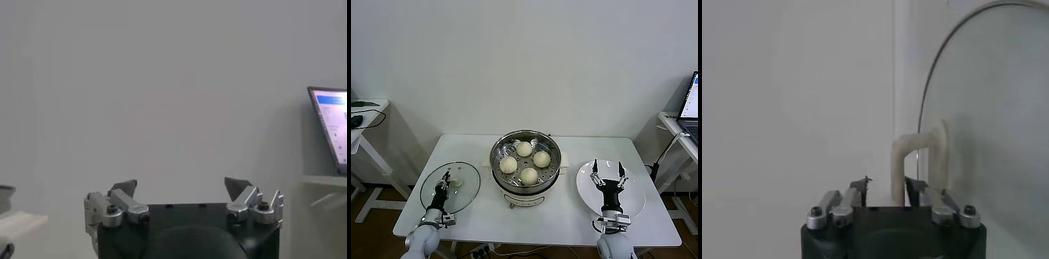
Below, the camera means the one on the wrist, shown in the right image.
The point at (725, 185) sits 0.507 metres from the camera.
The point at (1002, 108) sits 0.166 metres from the camera.
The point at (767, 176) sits 0.520 metres from the camera.
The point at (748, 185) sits 0.515 metres from the camera.
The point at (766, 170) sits 0.518 metres from the camera.
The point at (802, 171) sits 0.532 metres from the camera.
